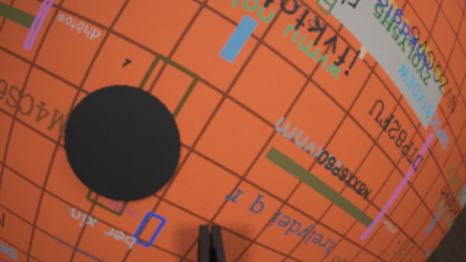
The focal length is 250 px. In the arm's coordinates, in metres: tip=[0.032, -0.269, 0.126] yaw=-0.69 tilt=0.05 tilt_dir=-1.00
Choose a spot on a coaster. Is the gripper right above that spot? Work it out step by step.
Coaster: pixel (122, 142)
Going straight down, the gripper lands at: (196, 165)
Gap right in the picture ≈ -0.057 m
Gap up in the picture ≈ 0.018 m
Picture right, in the arm's axes = (cos(yaw), sin(yaw)) = (cos(-0.69), sin(-0.69)) = (0.771, -0.637)
Picture up, in the arm's axes = (-sin(yaw), cos(yaw)) = (0.637, 0.771)
Move = gap right × picture right + gap up × picture up = -0.057 × (0.771, -0.637) + 0.018 × (0.637, 0.771) = (-0.032, 0.050) m
Target = tip + move = (0.032, -0.269) + (-0.032, 0.050) = (0.000, -0.219) m
Length of the move = √((-0.032)² + 0.050²) = 0.059 m
Lined up (within 0.02 m)? 0.059 ≥ 0.02, so no
